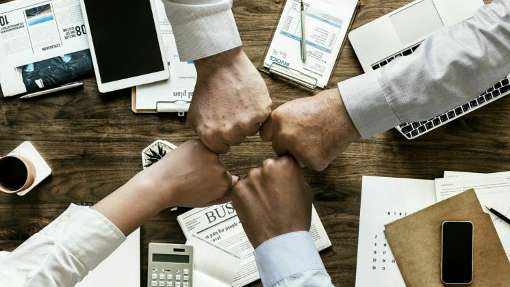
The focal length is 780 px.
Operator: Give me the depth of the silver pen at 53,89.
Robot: about 169 cm
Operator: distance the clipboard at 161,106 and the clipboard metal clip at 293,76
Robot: about 29 cm
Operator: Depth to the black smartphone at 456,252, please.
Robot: about 160 cm
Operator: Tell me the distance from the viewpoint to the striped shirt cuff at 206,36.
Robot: about 151 cm
